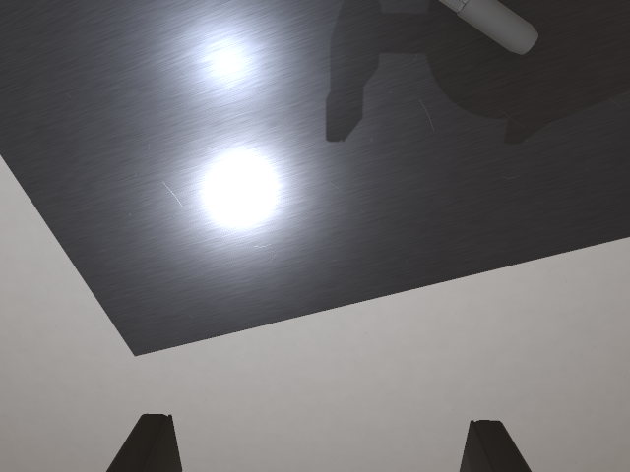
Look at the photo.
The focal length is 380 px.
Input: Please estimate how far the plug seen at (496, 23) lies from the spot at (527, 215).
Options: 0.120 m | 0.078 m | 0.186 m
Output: 0.120 m
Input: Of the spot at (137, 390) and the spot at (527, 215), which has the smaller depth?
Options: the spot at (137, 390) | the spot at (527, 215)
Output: the spot at (527, 215)
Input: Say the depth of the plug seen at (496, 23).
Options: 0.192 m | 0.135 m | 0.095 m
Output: 0.192 m
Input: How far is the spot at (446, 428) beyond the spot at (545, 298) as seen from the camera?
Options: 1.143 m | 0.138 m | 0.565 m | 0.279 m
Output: 0.279 m
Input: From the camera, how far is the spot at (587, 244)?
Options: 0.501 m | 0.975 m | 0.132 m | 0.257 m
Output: 0.257 m
